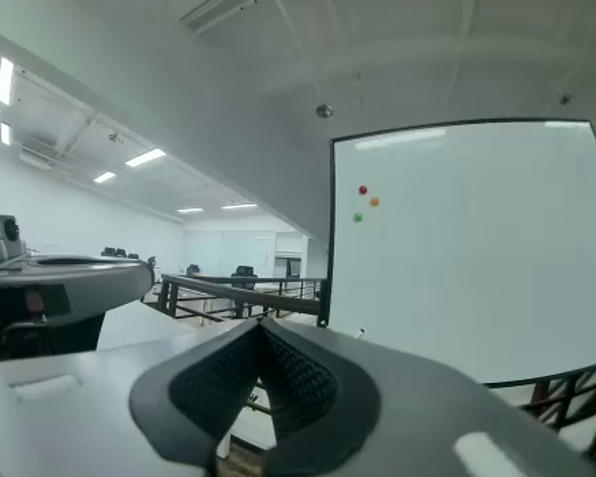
Prompt: What's the camera's distance to the surface at column 317, row 104? A rough figure will do.
Response: 261 centimeters

Prompt: I want to know how far the surface at column 359, row 216 is from the camera. A rough figure will do.
Response: 73 centimeters

Prompt: how far away is the surface at column 135, row 201 from the surface at column 265, row 109
A rough figure will do.
Response: 425 centimeters

Prompt: How far does the surface at column 135, row 201 lie from the point of view of this shot? A rough figure will do.
Response: 433 centimeters

Prompt: What is the range offset of the surface at column 100, row 116 behind the surface at column 375, row 297? A rough figure will do.
Response: 153 centimeters

Prompt: Tell me the distance from the viewpoint to the surface at column 265, row 109. A rough figure will do.
Response: 259 centimeters

Prompt: Could you check if the surface at column 349, row 104 is closer to the camera than 100 centimeters?
Response: no

